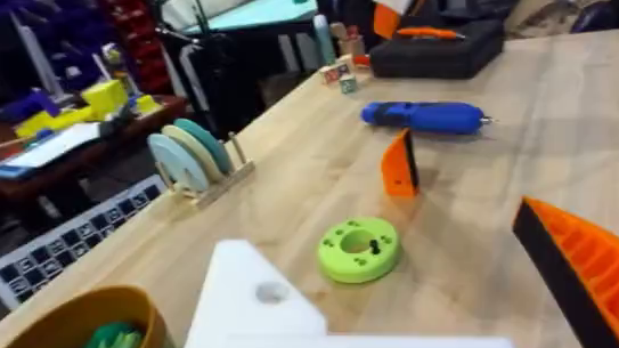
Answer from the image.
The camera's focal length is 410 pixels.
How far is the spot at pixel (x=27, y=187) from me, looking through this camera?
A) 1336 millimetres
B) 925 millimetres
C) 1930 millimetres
A

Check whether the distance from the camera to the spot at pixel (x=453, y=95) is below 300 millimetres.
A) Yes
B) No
B

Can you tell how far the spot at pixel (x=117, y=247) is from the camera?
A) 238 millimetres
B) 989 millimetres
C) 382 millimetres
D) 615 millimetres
D

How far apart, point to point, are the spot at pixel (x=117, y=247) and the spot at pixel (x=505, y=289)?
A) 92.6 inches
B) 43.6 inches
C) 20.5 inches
C

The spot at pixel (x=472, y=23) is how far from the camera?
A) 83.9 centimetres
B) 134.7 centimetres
A

